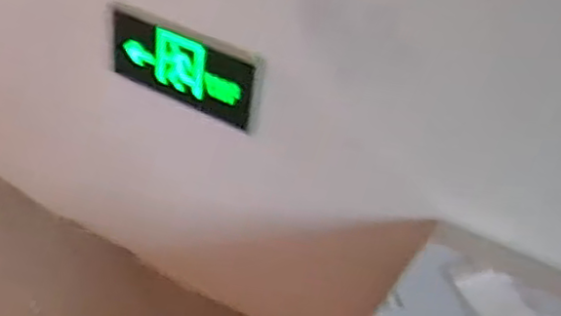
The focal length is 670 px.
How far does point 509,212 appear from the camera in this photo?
39.15 inches

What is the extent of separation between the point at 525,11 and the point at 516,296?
41.4 cm

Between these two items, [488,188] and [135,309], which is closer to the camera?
[488,188]

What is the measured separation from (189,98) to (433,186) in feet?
1.614

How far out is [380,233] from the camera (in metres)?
1.168

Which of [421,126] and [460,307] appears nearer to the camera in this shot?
[460,307]

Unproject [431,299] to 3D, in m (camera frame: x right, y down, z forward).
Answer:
(0.210, 0.197, 0.944)

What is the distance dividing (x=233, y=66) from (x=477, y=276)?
54.0cm

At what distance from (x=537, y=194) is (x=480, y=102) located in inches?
7.14

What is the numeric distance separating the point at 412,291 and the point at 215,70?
20.75 inches

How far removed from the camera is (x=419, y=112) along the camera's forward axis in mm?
1137

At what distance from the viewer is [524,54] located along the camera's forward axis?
37.87 inches

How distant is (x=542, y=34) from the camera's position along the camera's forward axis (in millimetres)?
949

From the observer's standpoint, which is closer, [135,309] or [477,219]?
[477,219]

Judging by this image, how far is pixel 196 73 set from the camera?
123.7 centimetres

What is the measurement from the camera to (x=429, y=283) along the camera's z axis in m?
0.960

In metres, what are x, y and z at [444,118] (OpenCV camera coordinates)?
(0.262, -0.063, 1.080)

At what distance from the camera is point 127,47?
1.317 metres

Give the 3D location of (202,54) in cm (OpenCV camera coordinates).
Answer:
(-14.3, -19.0, 122.3)

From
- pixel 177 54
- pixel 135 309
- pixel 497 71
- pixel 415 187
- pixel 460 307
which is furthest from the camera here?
pixel 135 309

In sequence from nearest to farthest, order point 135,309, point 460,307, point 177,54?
point 460,307 → point 177,54 → point 135,309

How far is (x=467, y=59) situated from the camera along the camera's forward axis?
3.478 feet

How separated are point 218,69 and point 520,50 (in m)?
0.519
